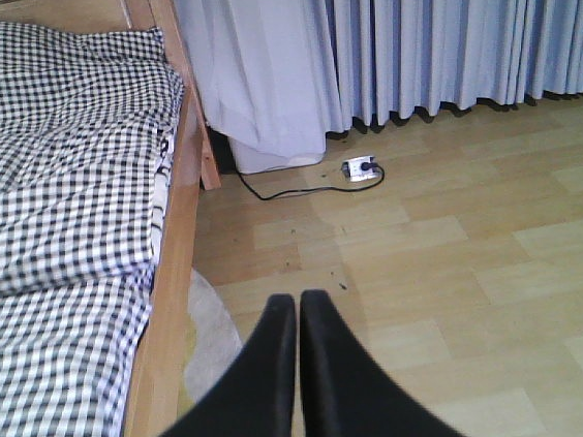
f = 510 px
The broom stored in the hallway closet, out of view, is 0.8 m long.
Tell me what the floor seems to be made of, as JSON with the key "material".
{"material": "wood or wood-look laminate"}
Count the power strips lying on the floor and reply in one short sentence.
There is one power strip on the floor.
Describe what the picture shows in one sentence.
A room with a pale wood-look floor, a bed with black-and-white checked bedding on the left, light curtains at the back, a white power strip with a black cord on the floor, and a dark gripper at the bottom edge.
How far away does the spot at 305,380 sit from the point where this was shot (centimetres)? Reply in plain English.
The camera sees the spot at 305,380 at a depth of 10.8 centimetres.
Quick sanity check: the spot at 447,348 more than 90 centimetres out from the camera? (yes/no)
Yes
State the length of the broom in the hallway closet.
0.8 m
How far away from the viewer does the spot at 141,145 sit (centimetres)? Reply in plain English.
The camera is separated from the spot at 141,145 by 100.5 centimetres.
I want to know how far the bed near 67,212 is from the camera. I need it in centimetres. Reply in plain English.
Looking through the camera, the bed near 67,212 is about 83.7 centimetres away.
